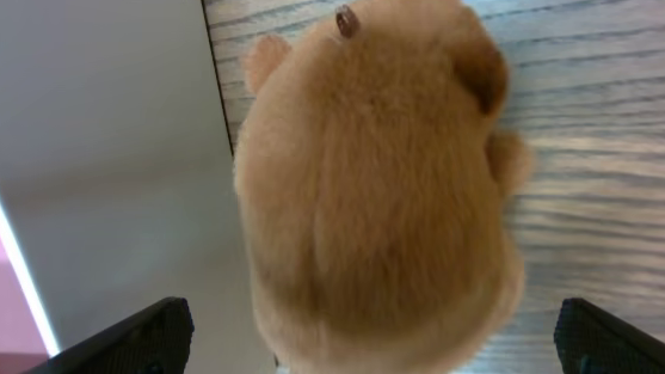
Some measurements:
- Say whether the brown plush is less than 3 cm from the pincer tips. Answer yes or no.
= No.
